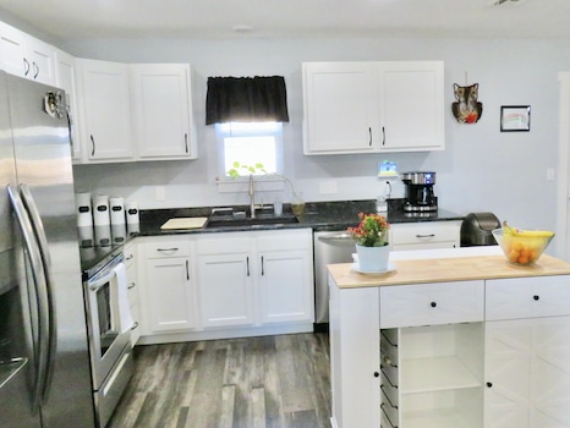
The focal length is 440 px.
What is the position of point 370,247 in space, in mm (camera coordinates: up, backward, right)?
(-152, -1989, 391)

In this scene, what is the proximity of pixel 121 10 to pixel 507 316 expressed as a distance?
9.82 feet

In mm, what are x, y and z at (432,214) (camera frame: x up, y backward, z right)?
(-4, -3708, 1277)

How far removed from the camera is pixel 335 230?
3491 millimetres

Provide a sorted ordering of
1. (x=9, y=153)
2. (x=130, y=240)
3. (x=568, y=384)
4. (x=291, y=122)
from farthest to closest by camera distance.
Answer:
(x=291, y=122) > (x=130, y=240) > (x=568, y=384) > (x=9, y=153)

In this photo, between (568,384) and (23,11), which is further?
(23,11)

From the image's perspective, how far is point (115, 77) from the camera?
3.49 meters

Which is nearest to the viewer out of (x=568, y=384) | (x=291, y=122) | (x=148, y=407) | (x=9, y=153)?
(x=9, y=153)

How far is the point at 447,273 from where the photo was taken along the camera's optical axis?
6.53 feet

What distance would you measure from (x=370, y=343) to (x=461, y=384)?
0.53m

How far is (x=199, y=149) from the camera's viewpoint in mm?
3959

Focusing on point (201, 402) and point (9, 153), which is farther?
point (201, 402)

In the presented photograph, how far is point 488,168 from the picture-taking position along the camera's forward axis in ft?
13.4

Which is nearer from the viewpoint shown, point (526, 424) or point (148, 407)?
point (526, 424)

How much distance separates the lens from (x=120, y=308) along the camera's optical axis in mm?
2778

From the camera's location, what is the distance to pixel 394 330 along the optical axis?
6.74 ft

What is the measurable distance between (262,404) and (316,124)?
2151 millimetres

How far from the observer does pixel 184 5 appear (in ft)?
9.58

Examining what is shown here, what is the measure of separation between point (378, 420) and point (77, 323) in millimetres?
1337

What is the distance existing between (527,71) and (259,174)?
270 centimetres

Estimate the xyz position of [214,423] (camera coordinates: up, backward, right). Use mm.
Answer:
(-1162, -2537, -382)

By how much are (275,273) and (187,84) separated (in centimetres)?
167

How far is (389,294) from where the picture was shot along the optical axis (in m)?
1.92
